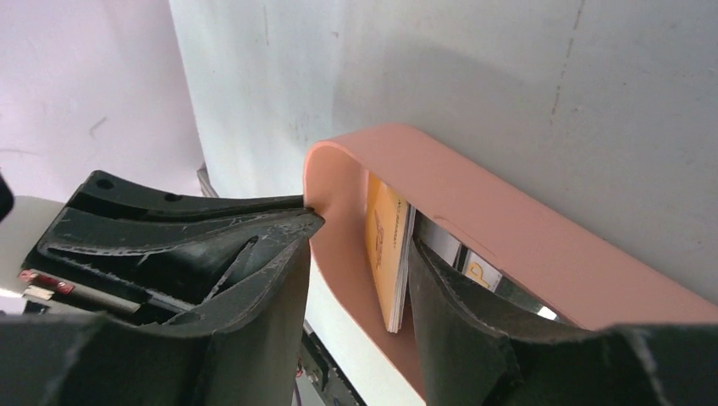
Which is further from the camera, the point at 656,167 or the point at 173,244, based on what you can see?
the point at 173,244

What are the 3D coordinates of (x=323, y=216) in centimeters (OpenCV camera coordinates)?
(-2.1, 0.7, 19.8)

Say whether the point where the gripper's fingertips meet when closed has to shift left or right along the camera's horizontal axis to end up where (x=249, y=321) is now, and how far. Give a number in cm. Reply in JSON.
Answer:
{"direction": "left", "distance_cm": 2.0}

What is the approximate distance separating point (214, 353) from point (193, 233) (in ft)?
0.475

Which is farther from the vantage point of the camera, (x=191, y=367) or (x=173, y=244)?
(x=173, y=244)

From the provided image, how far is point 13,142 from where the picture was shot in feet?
1.475

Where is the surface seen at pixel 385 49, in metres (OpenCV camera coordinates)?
(0.011, -0.070, 0.165)

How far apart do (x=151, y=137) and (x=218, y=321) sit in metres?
0.579

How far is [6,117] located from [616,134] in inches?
23.70

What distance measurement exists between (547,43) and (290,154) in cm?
21.5

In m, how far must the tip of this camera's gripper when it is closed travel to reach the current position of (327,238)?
0.059

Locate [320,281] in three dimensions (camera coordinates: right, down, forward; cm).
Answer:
(-4.0, 7.4, 34.5)

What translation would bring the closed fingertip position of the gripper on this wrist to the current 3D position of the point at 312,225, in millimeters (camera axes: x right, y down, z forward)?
(-25, -5, 44)

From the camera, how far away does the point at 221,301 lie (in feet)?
0.274

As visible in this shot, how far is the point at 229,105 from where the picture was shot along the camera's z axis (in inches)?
14.71

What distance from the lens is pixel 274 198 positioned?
20.0cm

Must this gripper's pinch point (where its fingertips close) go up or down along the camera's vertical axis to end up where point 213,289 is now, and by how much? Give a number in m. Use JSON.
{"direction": "down", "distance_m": 0.029}

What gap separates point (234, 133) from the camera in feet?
1.283

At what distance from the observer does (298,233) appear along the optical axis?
0.635 ft

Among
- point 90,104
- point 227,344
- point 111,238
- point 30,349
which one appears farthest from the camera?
point 90,104

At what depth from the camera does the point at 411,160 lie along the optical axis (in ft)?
0.465

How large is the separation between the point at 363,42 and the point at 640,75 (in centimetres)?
11.7

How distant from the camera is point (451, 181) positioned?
0.132 metres

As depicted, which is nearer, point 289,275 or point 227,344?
point 227,344

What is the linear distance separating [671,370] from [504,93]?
112 mm

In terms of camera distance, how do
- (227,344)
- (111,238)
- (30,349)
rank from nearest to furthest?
(30,349) → (227,344) → (111,238)

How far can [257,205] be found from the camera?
0.640 ft
